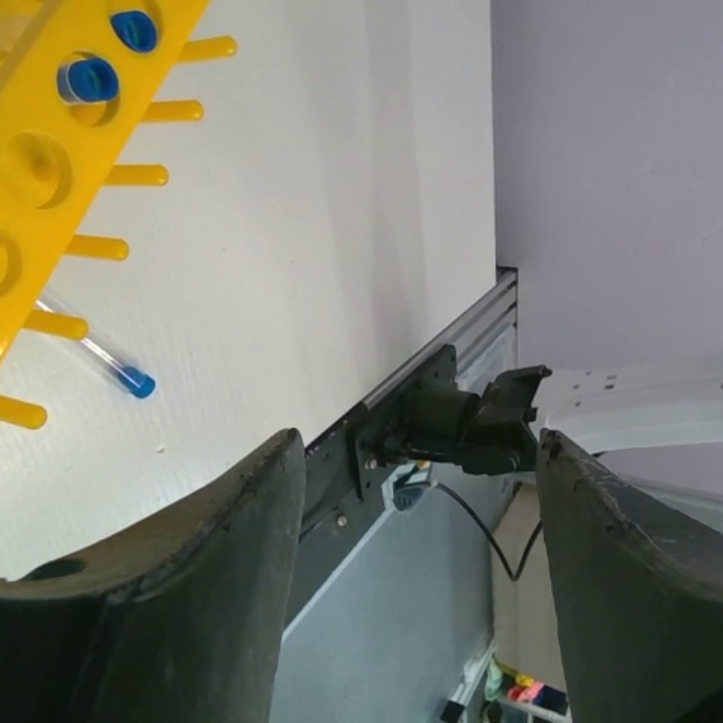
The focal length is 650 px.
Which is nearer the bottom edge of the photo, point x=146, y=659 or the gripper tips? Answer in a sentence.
Point x=146, y=659 is nearer the bottom of the photo than the gripper tips.
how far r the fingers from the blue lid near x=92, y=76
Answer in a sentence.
The distance from the fingertips to the blue lid near x=92, y=76 is 16.1 centimetres.
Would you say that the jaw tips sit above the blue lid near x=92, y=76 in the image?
No.
